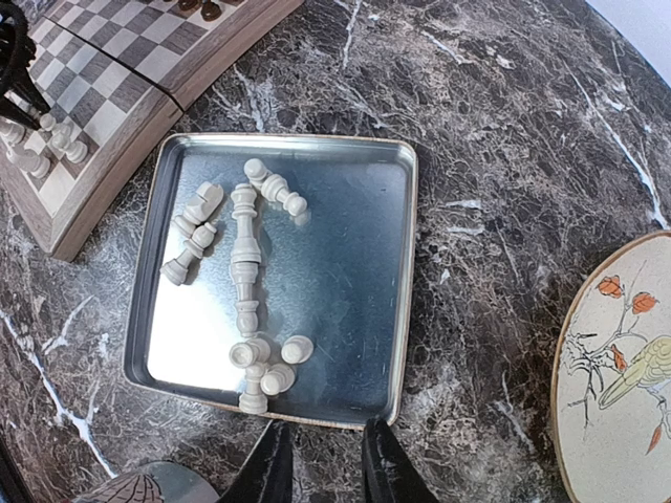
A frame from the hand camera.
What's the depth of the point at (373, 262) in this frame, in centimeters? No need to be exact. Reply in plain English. The point at (373, 262) lies at roughly 21 centimeters from the camera.
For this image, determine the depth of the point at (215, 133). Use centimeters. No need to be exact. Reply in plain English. The depth of the point at (215, 133) is 22 centimeters.
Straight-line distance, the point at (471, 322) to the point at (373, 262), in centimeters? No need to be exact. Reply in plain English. Straight-line distance, the point at (471, 322) to the point at (373, 262): 7 centimeters.
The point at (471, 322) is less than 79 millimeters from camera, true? No
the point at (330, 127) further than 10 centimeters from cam Yes
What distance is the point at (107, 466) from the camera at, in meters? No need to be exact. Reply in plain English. Seen from the camera, the point at (107, 466) lies at a depth of 0.19 meters.
